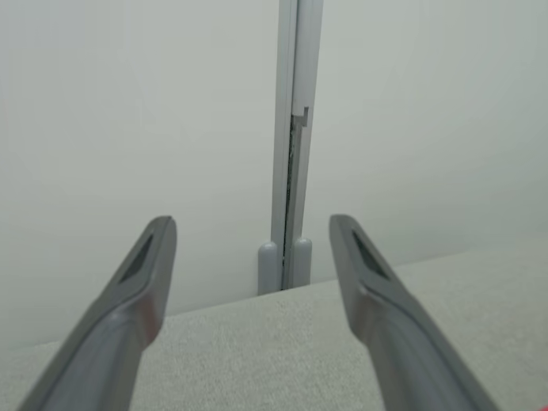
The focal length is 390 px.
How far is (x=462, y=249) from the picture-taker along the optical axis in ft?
3.06

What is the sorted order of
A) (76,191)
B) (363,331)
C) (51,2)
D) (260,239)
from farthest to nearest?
(260,239) → (76,191) → (51,2) → (363,331)

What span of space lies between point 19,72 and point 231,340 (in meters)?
0.44

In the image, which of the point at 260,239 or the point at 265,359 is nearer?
the point at 265,359

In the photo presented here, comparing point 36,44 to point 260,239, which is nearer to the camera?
point 36,44

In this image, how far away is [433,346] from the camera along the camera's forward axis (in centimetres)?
6.9

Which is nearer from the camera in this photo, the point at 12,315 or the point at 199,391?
the point at 199,391

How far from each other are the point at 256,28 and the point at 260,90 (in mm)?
92

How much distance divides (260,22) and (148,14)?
0.16 meters

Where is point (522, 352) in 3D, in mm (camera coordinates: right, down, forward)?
(231, 137, 361)

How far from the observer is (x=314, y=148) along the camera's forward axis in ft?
2.26

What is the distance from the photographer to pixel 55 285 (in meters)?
0.63

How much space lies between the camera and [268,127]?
2.106ft

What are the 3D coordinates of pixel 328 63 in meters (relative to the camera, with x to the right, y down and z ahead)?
(0.090, -0.232, 0.630)

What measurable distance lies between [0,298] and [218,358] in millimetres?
472

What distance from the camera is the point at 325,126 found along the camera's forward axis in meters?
0.68

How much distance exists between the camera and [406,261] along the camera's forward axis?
0.89m

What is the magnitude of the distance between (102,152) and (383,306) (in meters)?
0.57

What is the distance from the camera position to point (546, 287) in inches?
18.30

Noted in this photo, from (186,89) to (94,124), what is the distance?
14.3 centimetres

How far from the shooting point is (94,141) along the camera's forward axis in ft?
1.83

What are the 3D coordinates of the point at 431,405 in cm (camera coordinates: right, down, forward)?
(2.5, 3.2, 6.1)

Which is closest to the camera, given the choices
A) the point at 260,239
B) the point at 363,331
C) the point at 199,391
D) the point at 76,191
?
the point at 363,331
